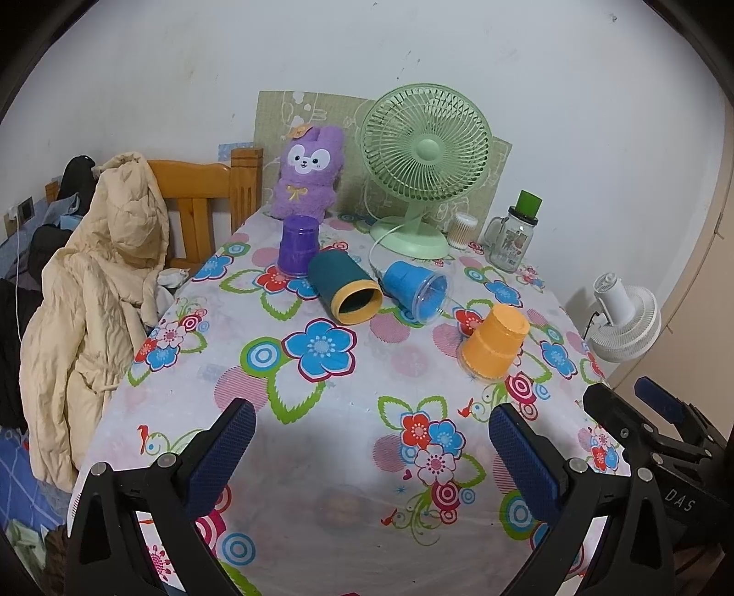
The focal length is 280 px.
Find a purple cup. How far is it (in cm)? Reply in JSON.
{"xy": [298, 244], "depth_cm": 38.0}
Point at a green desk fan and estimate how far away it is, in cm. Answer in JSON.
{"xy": [422, 160], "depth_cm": 38.2}
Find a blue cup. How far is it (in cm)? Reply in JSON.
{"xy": [415, 289], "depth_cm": 35.0}
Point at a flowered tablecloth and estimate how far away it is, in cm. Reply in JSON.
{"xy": [348, 440], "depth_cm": 24.0}
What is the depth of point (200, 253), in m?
0.670
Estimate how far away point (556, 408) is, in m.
0.307
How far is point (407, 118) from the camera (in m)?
0.349
